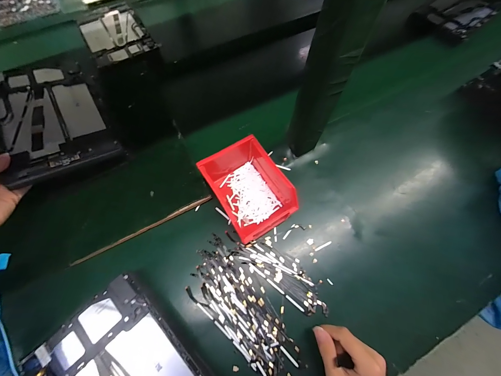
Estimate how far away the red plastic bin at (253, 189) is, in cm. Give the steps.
Endpoints: (225, 147), (273, 228)
True span ≈ 15.6 cm
Span in pixels = sqrt((273 - 225)^2 + (228 - 147)^2) = 94 px
Focal length ≈ 220 px
Depth = focal length * true span / span in pixels = 220 * 15.6 / 94 = 36.5 cm
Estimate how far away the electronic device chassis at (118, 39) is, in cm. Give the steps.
Endpoints: (85, 42), (142, 22)
True span ≈ 15.3 cm
Span in pixels = sqrt((142 - 85)^2 + (42 - 22)^2) = 60 px
Depth = focal length * true span / span in pixels = 220 * 15.3 / 60 = 56.1 cm
